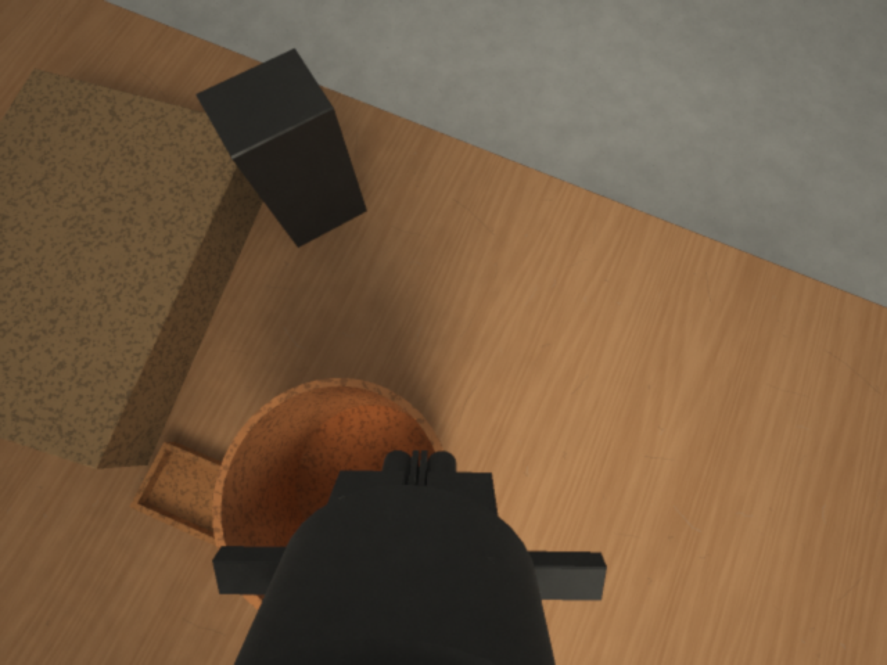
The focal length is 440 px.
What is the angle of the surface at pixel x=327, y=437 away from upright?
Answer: Approximately 90°
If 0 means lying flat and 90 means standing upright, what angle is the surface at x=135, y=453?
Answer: Approximately 90°
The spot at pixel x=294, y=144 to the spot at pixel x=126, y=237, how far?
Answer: Approximately 13 centimeters
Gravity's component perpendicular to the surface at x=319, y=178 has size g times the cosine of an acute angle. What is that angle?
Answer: Approximately 90°
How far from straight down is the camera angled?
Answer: Approximately 14°
